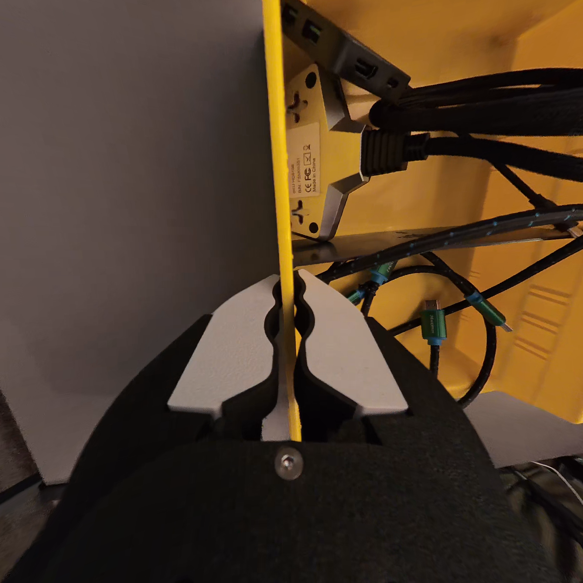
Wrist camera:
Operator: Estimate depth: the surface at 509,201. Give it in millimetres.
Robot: 193 millimetres
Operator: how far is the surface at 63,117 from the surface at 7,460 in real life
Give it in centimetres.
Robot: 171.0 centimetres
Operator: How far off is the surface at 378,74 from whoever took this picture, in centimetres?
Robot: 10.2 centimetres
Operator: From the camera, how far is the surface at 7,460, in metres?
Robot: 1.094 metres
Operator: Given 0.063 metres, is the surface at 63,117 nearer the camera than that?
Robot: No
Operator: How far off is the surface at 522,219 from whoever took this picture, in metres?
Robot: 0.101 metres
